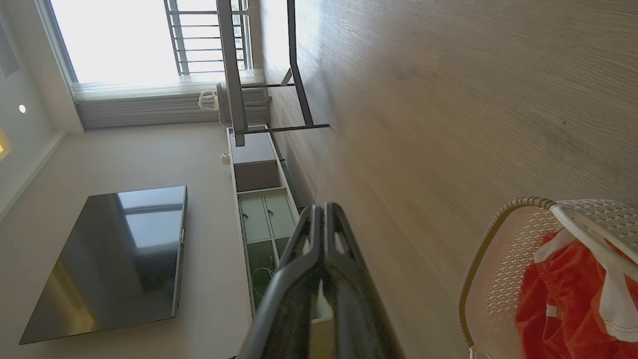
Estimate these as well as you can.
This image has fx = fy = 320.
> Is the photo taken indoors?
Yes, it's indoors.
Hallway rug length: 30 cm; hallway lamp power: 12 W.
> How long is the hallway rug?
30 cm
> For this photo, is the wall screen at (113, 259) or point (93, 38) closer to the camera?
wall screen at (113, 259)
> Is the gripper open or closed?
The gripper is closed.
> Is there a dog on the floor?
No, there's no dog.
